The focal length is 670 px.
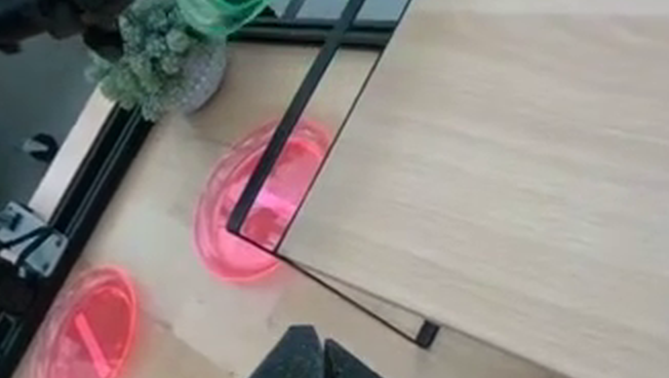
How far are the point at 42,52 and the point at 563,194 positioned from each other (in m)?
3.277

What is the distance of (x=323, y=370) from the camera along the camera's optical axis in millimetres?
89

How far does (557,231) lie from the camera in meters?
0.265

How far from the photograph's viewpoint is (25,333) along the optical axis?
69.2cm

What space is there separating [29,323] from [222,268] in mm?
279

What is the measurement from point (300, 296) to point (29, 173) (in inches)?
98.01

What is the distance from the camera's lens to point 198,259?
602 millimetres

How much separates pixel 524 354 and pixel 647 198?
70mm

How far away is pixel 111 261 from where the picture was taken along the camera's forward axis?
0.678 metres

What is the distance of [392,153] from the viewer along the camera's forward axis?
330 mm

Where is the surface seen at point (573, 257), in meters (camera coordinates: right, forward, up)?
(0.086, 0.256, -0.026)

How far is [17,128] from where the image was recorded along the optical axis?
2.903m

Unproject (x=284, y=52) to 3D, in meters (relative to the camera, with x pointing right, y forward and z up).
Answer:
(-0.052, 0.672, 0.135)

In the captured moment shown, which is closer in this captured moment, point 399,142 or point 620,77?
point 620,77

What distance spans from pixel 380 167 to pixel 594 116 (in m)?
0.096

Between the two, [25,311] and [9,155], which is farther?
[9,155]

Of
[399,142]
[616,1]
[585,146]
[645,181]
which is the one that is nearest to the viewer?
[645,181]

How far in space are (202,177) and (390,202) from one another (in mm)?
373

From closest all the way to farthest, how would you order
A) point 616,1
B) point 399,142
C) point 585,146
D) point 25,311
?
point 585,146
point 616,1
point 399,142
point 25,311

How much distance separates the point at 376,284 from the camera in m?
0.299

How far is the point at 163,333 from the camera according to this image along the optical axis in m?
0.583

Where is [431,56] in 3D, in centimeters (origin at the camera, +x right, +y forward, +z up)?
(4.7, 34.6, 6.5)
